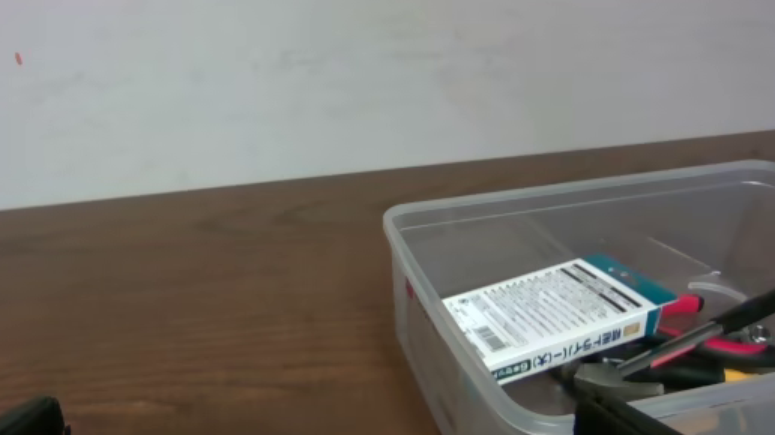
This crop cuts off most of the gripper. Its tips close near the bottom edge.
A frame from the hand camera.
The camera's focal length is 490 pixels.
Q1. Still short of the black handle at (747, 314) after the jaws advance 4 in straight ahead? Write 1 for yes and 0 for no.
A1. 1

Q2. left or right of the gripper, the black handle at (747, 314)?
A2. Right

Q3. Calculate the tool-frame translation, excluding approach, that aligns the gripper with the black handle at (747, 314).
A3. Right by 10.2 in and down by 3.9 in

